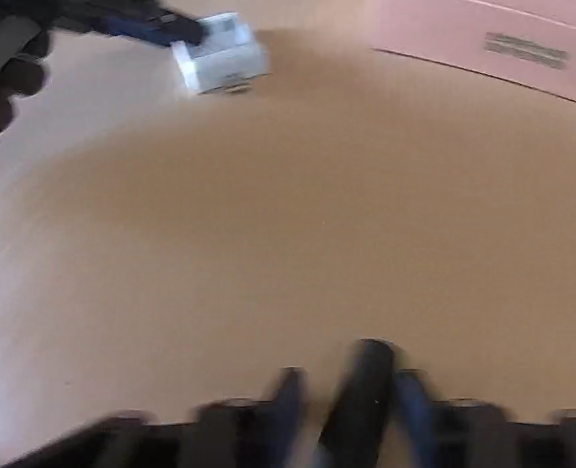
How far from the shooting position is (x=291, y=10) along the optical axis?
373 millimetres

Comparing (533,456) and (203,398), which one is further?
(203,398)

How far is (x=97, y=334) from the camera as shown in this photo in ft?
0.631

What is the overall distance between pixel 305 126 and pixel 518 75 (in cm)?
13.8

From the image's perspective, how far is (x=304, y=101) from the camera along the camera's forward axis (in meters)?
0.284

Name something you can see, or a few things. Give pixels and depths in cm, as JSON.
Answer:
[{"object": "black pen-like stick", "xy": [366, 380], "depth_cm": 14.0}, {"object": "charger", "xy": [226, 57], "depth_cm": 29.0}, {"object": "pink box", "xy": [510, 13], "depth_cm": 25.1}]

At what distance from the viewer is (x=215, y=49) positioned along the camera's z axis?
295 mm

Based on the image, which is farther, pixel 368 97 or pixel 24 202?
pixel 368 97

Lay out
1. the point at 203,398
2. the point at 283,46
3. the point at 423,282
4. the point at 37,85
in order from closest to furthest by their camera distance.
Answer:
1. the point at 203,398
2. the point at 423,282
3. the point at 37,85
4. the point at 283,46

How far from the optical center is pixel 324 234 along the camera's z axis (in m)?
0.215

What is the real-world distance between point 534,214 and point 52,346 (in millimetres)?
221

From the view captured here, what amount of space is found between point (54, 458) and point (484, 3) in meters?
0.295

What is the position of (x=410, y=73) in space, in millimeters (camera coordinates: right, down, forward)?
(75, -101, 296)

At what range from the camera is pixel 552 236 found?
20.1 cm

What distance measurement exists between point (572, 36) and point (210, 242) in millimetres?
230

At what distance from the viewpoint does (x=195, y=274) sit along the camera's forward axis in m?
0.207

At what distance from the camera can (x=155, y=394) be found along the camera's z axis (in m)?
0.172

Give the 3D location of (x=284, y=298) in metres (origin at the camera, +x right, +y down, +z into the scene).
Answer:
(-0.001, 0.025, 0.195)
